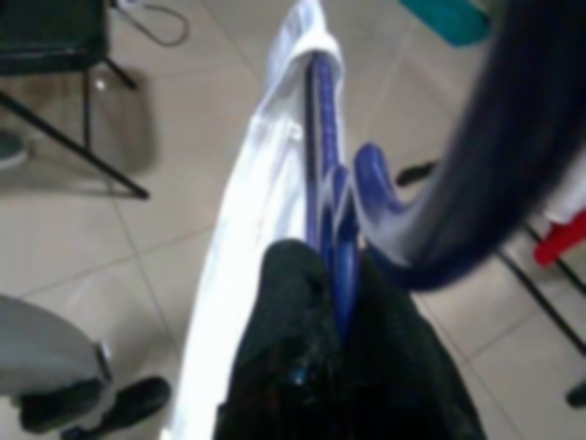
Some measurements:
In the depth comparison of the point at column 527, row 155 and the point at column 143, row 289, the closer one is the point at column 527, row 155.
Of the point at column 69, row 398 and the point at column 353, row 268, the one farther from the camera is the point at column 69, row 398.
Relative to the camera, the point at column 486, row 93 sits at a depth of 6.3 cm.
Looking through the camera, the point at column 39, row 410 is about 42.4 cm away.
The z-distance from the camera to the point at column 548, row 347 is 91.1 cm.
